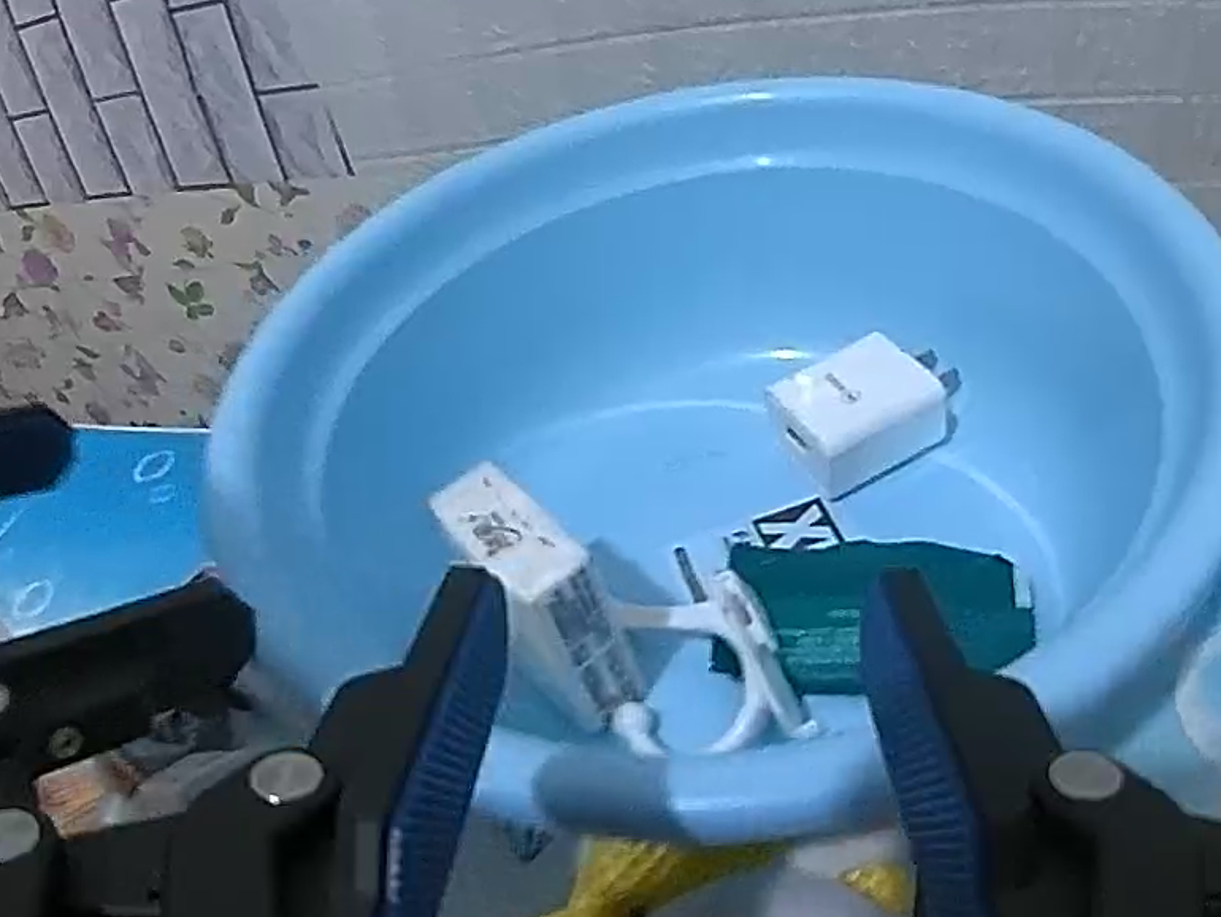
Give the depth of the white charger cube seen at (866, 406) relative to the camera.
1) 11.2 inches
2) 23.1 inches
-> 1
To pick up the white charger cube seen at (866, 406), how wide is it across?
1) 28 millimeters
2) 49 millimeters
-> 2
